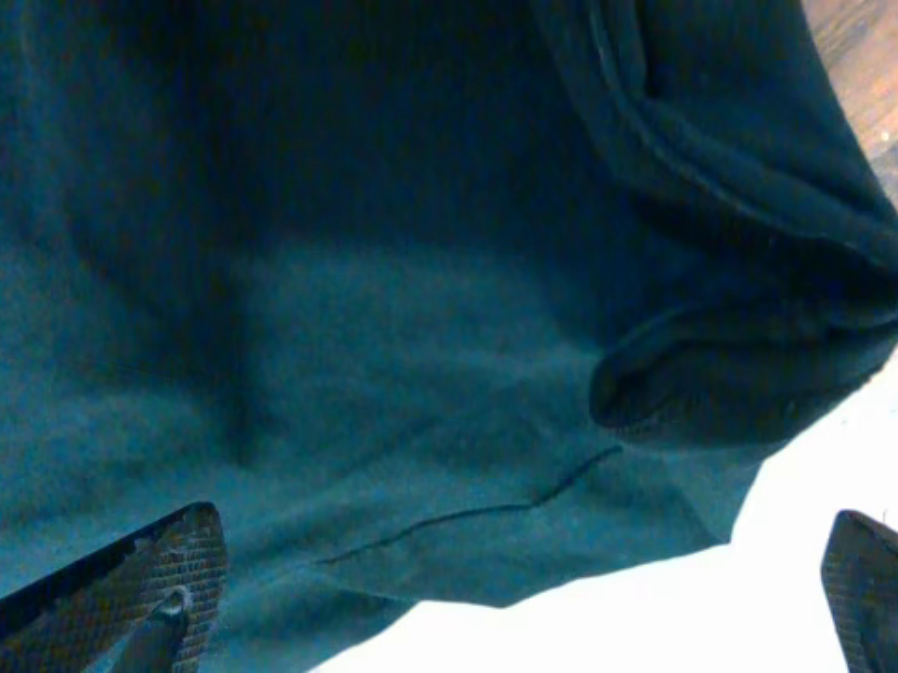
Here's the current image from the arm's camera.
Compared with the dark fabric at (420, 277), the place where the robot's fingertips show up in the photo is lower.
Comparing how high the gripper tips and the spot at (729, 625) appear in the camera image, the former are higher.
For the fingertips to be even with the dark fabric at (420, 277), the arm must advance 3.2 centimeters.
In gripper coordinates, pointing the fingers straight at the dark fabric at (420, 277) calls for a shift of 1.9 centimeters left and 3.5 centimeters up.
